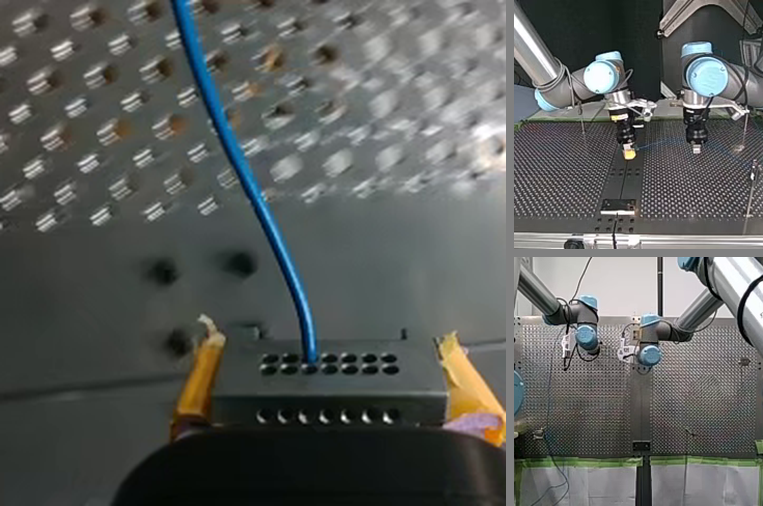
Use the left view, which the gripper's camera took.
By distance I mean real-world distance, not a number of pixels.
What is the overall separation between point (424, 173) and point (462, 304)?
0.181ft

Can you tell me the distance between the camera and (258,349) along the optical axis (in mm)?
129

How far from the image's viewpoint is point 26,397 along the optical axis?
26.3 centimetres

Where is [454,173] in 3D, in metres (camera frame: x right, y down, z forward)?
(0.077, -0.030, 0.238)

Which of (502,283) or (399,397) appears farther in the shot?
(502,283)

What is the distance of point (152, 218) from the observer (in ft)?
0.81

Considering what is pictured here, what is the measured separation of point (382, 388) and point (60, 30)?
7.15 inches

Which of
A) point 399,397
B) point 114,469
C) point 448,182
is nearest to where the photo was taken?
point 399,397

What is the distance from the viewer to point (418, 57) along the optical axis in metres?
0.23

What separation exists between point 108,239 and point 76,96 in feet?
0.17

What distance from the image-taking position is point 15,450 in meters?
0.27

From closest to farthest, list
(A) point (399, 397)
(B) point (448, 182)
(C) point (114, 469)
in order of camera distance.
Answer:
(A) point (399, 397), (B) point (448, 182), (C) point (114, 469)

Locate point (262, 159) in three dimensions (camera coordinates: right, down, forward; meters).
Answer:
(0.004, -0.035, 0.240)

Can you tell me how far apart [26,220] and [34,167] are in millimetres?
20

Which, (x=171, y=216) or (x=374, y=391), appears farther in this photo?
(x=171, y=216)

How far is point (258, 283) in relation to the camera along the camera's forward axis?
0.818 feet

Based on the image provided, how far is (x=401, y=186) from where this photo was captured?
240 millimetres

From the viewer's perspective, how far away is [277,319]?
0.25 m

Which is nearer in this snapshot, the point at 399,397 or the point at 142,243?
the point at 399,397

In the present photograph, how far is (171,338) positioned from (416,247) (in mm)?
103

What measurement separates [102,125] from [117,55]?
0.082 ft

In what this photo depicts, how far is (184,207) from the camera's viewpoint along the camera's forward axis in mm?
244

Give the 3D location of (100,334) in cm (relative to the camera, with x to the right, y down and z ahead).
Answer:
(-5.9, 3.2, 25.6)
